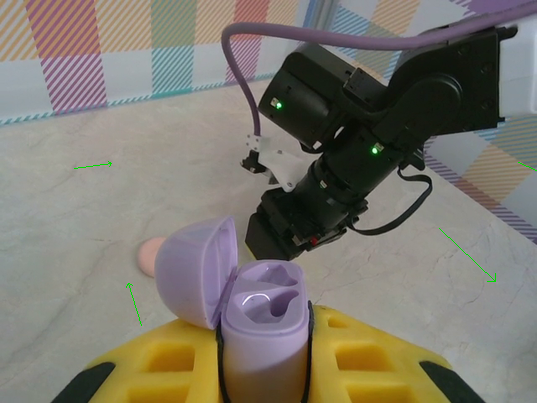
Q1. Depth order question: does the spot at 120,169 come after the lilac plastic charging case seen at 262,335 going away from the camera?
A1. yep

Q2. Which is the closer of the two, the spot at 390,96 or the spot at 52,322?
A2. the spot at 390,96

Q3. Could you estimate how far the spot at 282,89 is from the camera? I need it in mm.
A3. approximately 260mm

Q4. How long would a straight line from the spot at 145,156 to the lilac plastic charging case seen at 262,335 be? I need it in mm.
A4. approximately 477mm

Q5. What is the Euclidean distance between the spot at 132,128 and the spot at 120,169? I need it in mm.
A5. approximately 100mm

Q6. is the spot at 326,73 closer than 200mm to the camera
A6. nope

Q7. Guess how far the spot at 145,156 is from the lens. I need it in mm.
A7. approximately 497mm

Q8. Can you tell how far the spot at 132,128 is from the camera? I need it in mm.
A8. approximately 537mm

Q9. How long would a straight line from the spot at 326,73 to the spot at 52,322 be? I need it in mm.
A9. approximately 332mm

